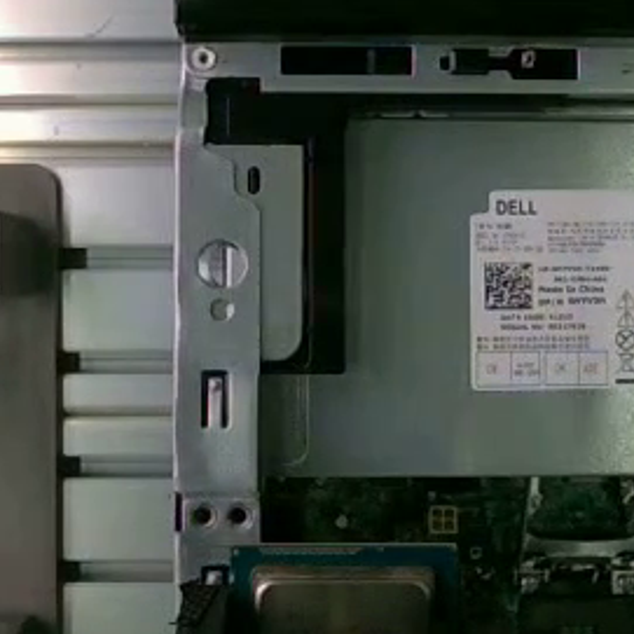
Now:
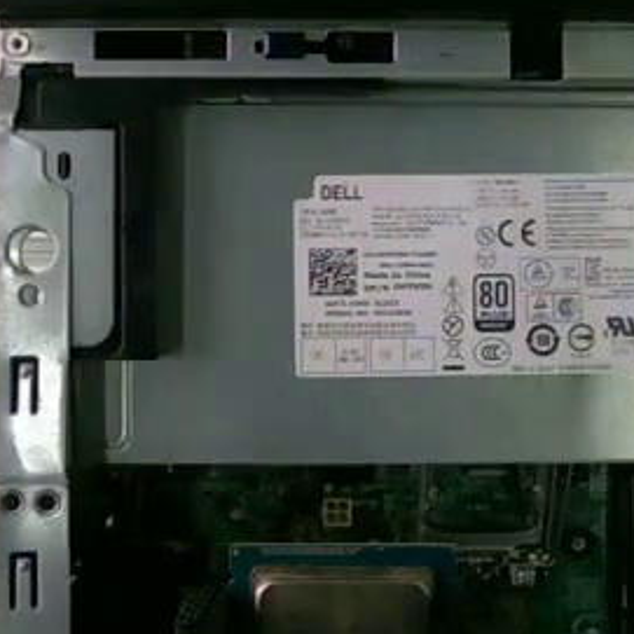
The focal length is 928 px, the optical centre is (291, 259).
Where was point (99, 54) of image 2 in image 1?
[285, 70]
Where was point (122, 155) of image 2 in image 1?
[310, 170]
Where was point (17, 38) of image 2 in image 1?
[203, 53]
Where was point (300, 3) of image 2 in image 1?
[487, 20]
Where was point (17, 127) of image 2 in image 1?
[207, 141]
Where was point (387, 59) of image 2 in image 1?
[571, 76]
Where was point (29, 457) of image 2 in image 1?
[219, 470]
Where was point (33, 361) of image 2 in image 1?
[223, 375]
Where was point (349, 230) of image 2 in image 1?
[524, 245]
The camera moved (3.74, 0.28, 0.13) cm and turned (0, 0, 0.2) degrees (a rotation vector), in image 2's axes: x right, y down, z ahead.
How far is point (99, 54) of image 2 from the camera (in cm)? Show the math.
In image 1: (285, 70)
Lens distortion: small
Corrected for the turn = (285, 70) rotated by (0, 0, -0.2) degrees = (284, 70)
Parallax in x = 284 - 99 = 185 px
Pixels from centre = 284 - 291 = -7 px
Depth = (focal length · move right - pixels from centre · move ahead) / parallax = (928 · 3.74 - (-7) · 0.13) / 185 = (3470.72 - (-0.91)) / 185 = 3471.63 / 185 = 18.8 cm
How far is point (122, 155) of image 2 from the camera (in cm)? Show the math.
In image 1: (310, 170)
Lens distortion: small
Corrected for the turn = (310, 170) rotated by (0, 0, -0.2) degrees = (310, 170)
Parallax in x = 310 - 122 = 188 px
Pixels from centre = 310 - 291 = 19 px
Depth = (focal length · move right - pixels from centre · move ahead) / parallax = (928 · 3.74 - 19 · 0.13) / 188 = (3470.72 - 2.47) / 188 = 3468.25 / 188 = 18.4 cm
